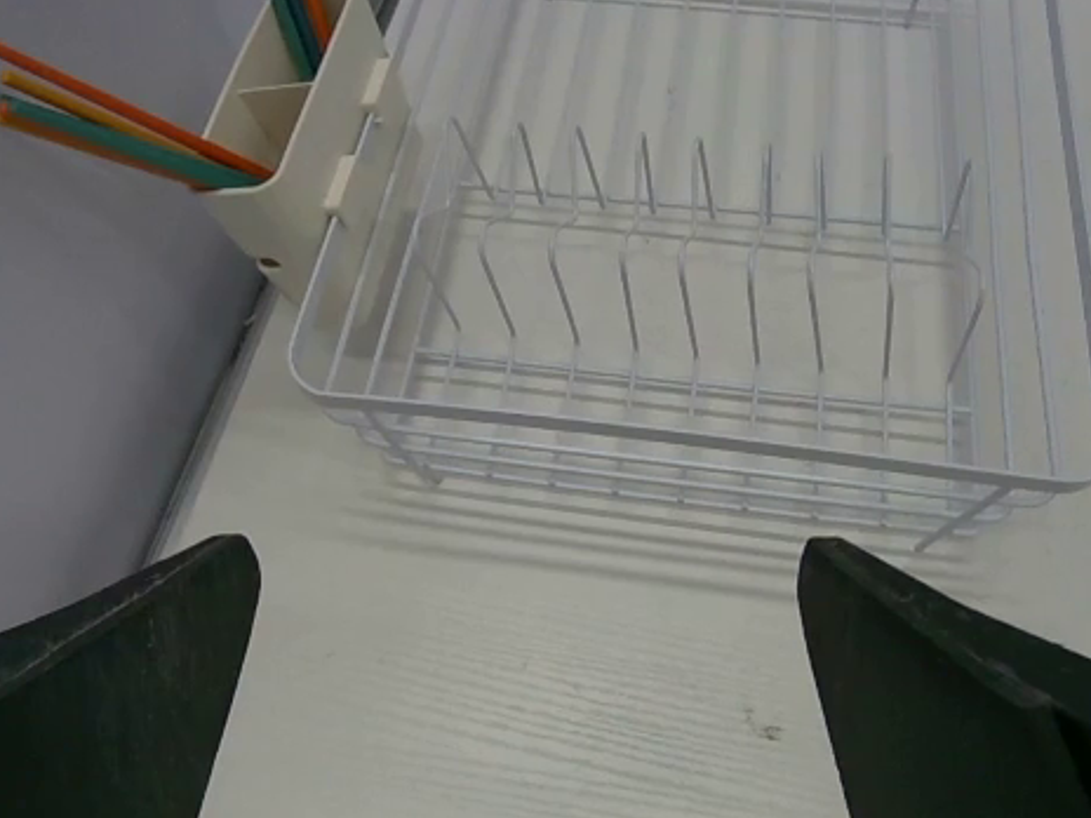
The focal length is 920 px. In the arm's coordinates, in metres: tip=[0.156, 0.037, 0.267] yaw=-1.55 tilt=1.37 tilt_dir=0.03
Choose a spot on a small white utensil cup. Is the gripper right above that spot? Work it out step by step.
Small white utensil cup: at (302, 128)
Going straight down, the gripper lands at: (573, 783)
Gap right in the image ≈ -0.105 m
Gap up in the image ≈ 0.228 m
Image right, in the arm's axes = (cos(yaw), sin(yaw)) = (cos(-1.55), sin(-1.55)) = (0.021, -1.000)
Image up, in the arm's axes = (-sin(yaw), cos(yaw)) = (1.000, 0.021)
Move = gap right × image right + gap up × image up = -0.105 × (0.021, -1.000) + 0.228 × (1.000, 0.021) = (0.226, 0.110) m
Target = tip + move = (0.156, 0.037) + (0.226, 0.110) = (0.382, 0.147) m
Length of the move = √(0.226² + 0.110²) = 0.251 m
Lined up (within 0.02 m)? 0.251 ≥ 0.02, so no
